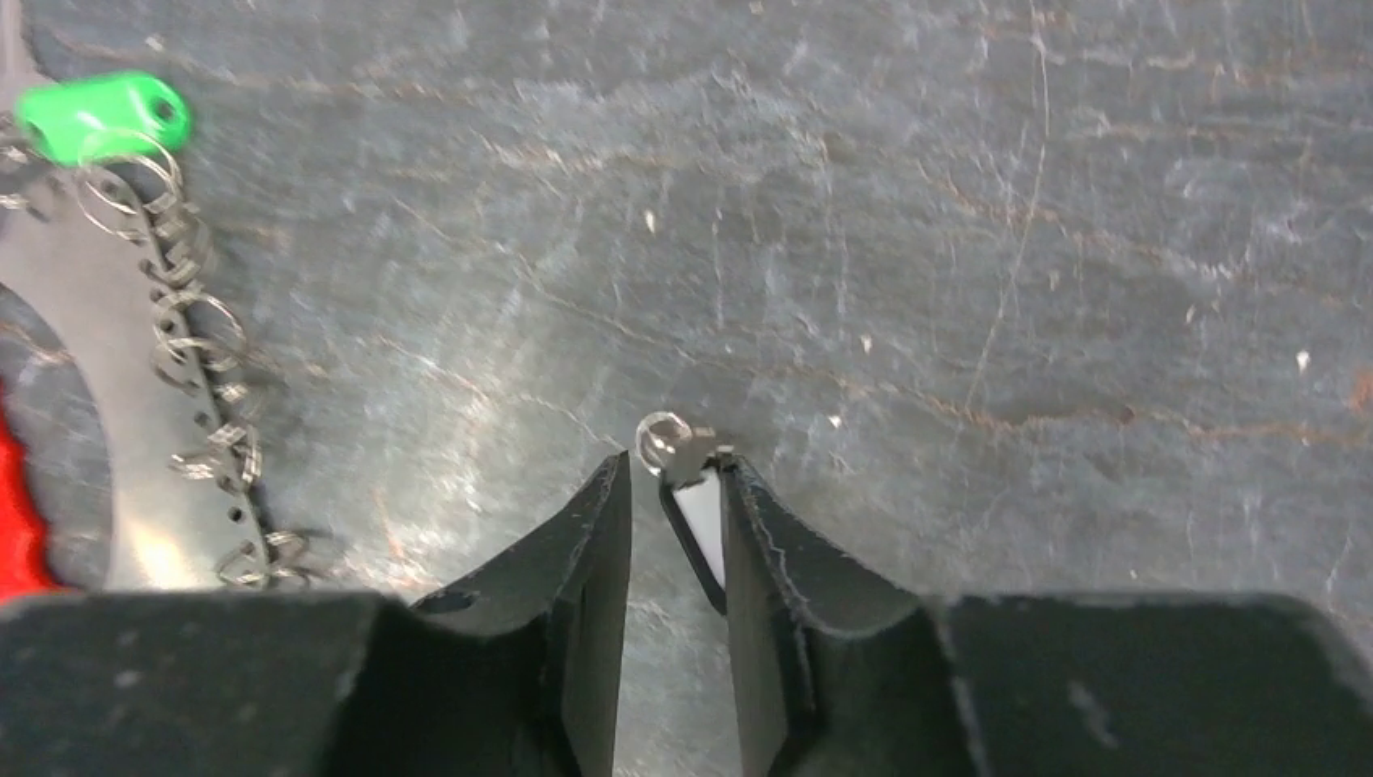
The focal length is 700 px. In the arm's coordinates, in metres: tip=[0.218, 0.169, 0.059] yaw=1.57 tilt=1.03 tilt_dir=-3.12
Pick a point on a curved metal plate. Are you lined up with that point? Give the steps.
Curved metal plate: at (68, 266)
Going straight down, the gripper lands at: (684, 475)
Offset right in the image ≈ -0.189 m
Offset up in the image ≈ 0.063 m
Image right, in the arm's axes = (cos(yaw), sin(yaw)) = (cos(1.57), sin(1.57)) = (0.001, 1.000)
Image up, in the arm's axes = (-sin(yaw), cos(yaw)) = (-1.000, 0.001)
Move = offset right × image right + offset up × image up = -0.189 × (0.001, 1.000) + 0.063 × (-1.000, 0.001) = (-0.063, -0.189) m
New position = tip + move = (0.218, 0.169) + (-0.063, -0.189) = (0.155, -0.020) m
Length of the move = √((-0.063)² + (-0.189)²) = 0.199 m
Lined up (within 0.02 m)? 0.199 ≥ 0.02, so no
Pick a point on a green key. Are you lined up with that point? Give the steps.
Green key: at (102, 117)
Going straight down, the gripper lands at: (684, 475)
Offset right in the image ≈ -0.174 m
Offset up in the image ≈ 0.106 m
Image right, in the arm's axes = (cos(yaw), sin(yaw)) = (cos(1.57), sin(1.57)) = (0.001, 1.000)
Image up, in the arm's axes = (-sin(yaw), cos(yaw)) = (-1.000, 0.001)
Move = offset right × image right + offset up × image up = -0.174 × (0.001, 1.000) + 0.106 × (-1.000, 0.001) = (-0.106, -0.174) m
New position = tip + move = (0.218, 0.169) + (-0.106, -0.174) = (0.112, -0.005) m
Length of the move = √((-0.106)² + (-0.174)²) = 0.204 m
Lined up (within 0.02 m)? 0.204 ≥ 0.02, so no
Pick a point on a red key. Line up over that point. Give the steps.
Red key: at (31, 570)
Going straight down, the gripper lands at: (684, 475)
Offset right in the image ≈ -0.187 m
Offset up in the image ≈ -0.028 m
Image right, in the arm's axes = (cos(yaw), sin(yaw)) = (cos(1.57), sin(1.57)) = (0.001, 1.000)
Image up, in the arm's axes = (-sin(yaw), cos(yaw)) = (-1.000, 0.001)
Move = offset right × image right + offset up × image up = -0.187 × (0.001, 1.000) + (-0.028) × (-1.000, 0.001) = (0.028, -0.187) m
New position = tip + move = (0.218, 0.169) + (0.028, -0.187) = (0.246, -0.018) m
Length of the move = √(0.028² + (-0.187)²) = 0.189 m
Lined up before moving (within 0.02 m)? 0.189 ≥ 0.02, so no
